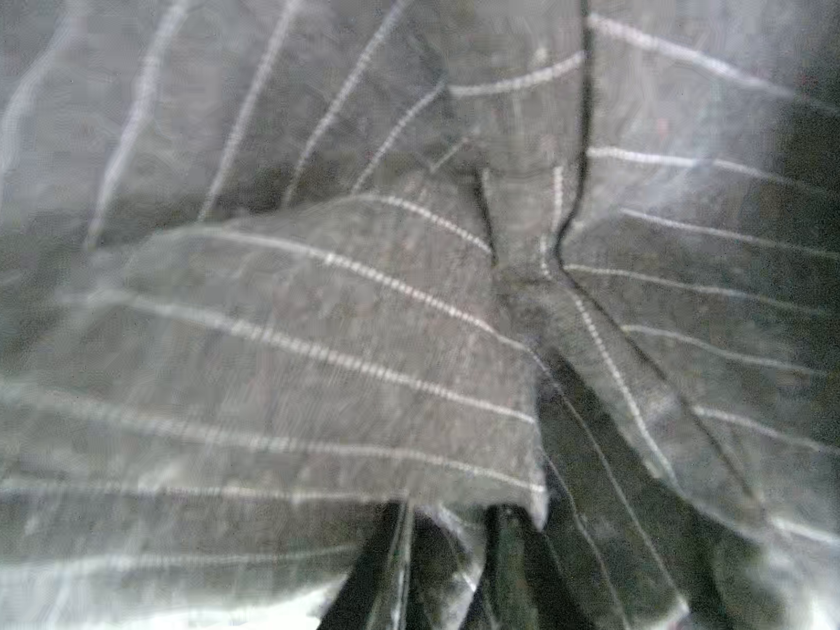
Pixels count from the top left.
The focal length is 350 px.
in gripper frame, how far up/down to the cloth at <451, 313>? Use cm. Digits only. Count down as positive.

-5.0

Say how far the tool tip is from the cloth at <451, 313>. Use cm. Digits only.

5.1

